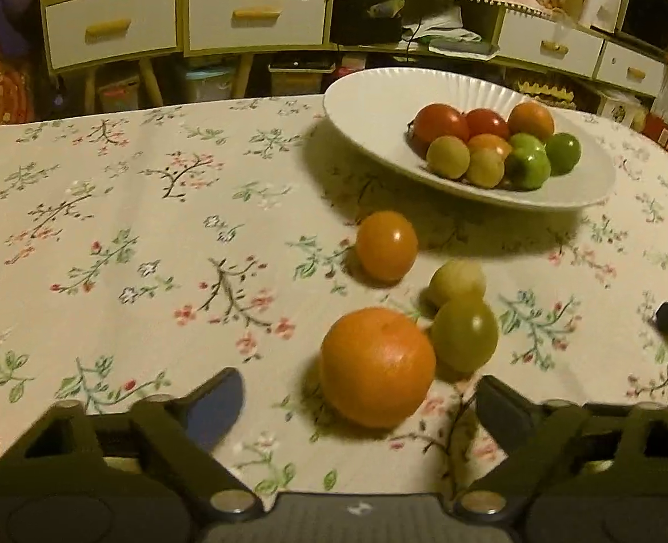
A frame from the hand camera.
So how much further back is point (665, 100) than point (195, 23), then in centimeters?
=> 41 cm
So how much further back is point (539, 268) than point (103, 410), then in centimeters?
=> 8 cm
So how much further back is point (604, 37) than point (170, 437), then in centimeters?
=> 105 cm
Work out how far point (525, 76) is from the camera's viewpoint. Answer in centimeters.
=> 126 cm
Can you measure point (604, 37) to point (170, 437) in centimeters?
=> 169 cm
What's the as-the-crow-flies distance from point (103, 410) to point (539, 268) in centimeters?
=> 22 cm
